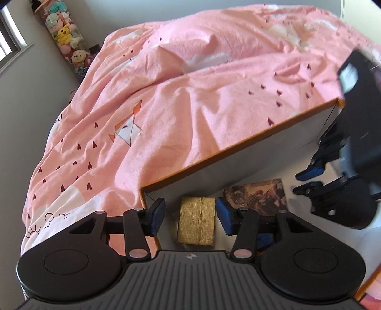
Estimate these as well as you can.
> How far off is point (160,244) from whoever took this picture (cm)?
14.0cm
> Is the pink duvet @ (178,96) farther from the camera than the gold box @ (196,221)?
Yes
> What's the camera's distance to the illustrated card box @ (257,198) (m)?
0.230m
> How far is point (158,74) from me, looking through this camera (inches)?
16.5in
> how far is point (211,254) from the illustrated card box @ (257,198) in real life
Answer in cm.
18.9cm
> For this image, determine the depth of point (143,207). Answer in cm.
15.9cm
